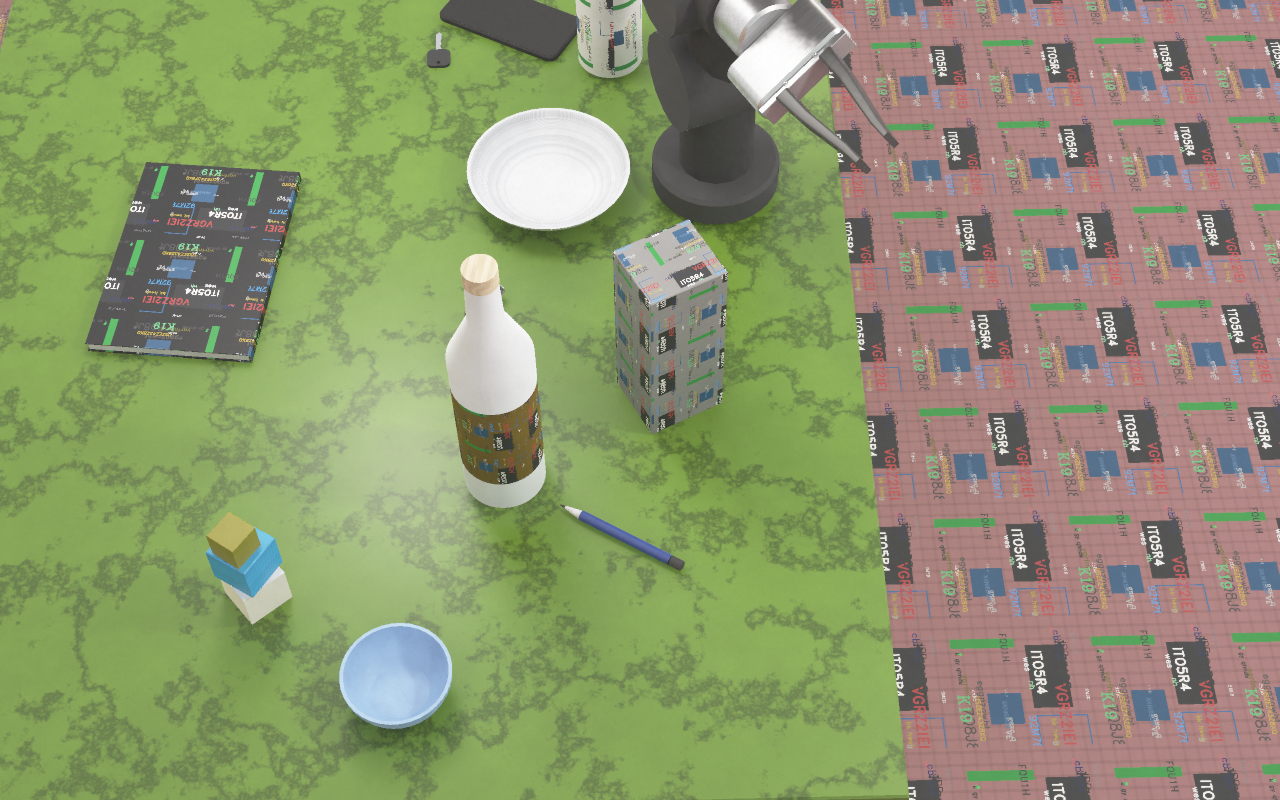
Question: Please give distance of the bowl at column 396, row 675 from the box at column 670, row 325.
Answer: Roughly 0.39m.

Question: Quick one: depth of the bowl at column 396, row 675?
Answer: About 1.60m from the camera.

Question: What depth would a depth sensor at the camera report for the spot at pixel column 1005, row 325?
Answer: Roughly 2.85m from the viewpoint.

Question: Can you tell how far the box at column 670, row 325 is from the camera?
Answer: 1.62m.

